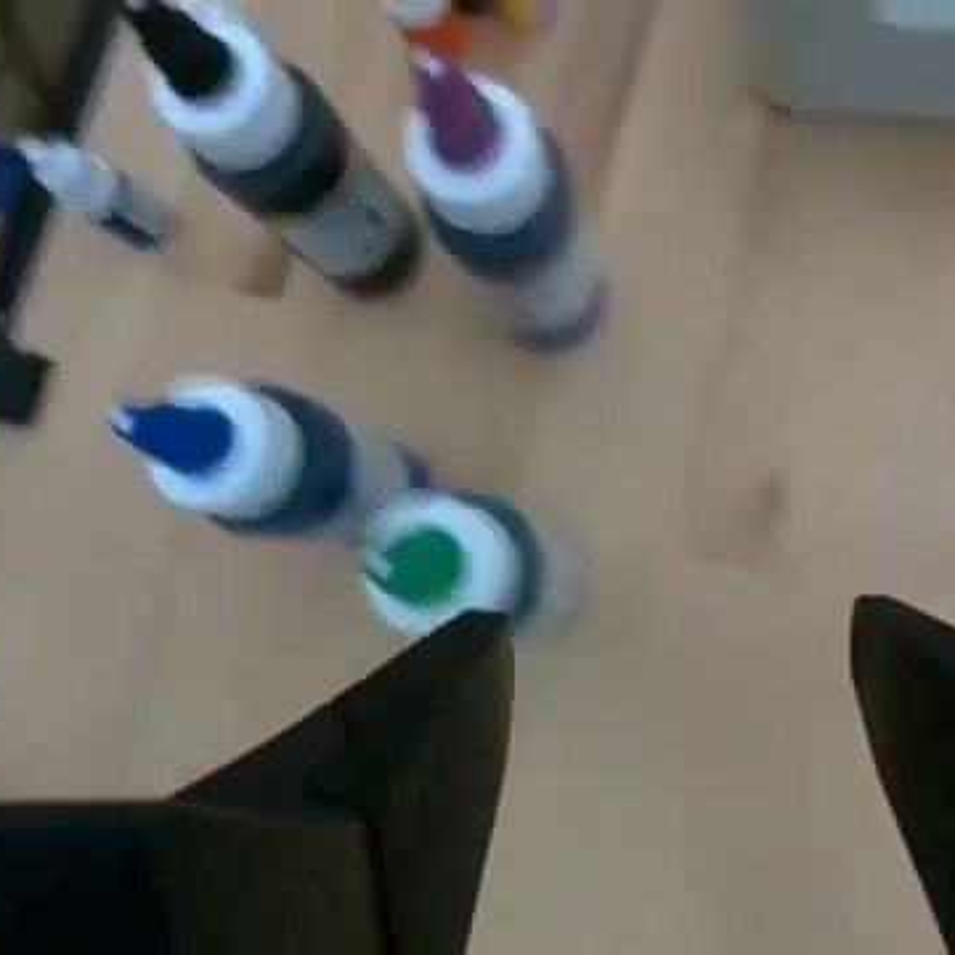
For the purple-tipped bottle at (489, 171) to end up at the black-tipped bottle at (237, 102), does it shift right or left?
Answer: Left
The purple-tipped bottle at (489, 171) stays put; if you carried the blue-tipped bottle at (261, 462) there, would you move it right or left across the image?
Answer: Right
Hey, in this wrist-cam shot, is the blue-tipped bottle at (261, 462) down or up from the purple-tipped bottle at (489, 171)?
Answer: Down
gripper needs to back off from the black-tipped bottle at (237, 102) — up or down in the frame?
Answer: Down
